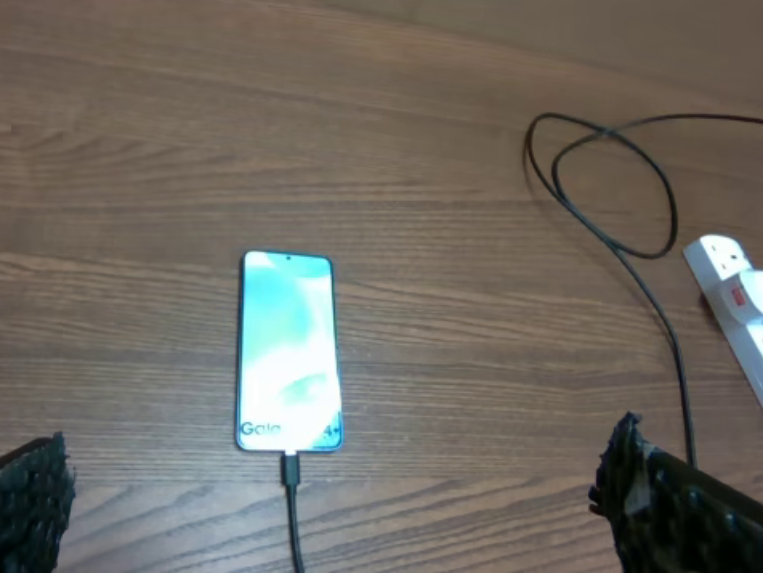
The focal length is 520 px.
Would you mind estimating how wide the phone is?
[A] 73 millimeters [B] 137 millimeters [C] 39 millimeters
A
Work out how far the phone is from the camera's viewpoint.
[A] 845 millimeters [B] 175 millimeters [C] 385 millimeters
C
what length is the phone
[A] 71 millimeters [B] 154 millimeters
B
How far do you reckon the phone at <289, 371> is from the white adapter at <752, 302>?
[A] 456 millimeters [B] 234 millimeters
A
